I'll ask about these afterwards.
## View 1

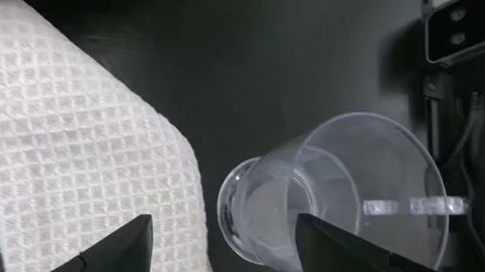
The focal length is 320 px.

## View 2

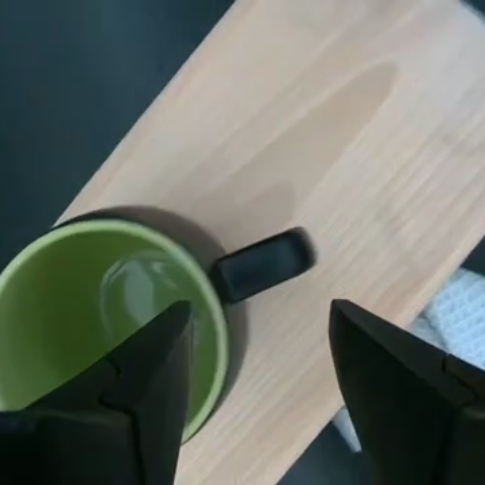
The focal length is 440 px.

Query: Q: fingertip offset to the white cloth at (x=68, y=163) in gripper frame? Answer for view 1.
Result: Left by 7.2 centimeters; up by 0.9 centimeters; forward by 4.7 centimeters.
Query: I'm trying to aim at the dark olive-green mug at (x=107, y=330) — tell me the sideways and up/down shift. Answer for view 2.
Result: Left by 7.8 centimeters; down by 7.5 centimeters.
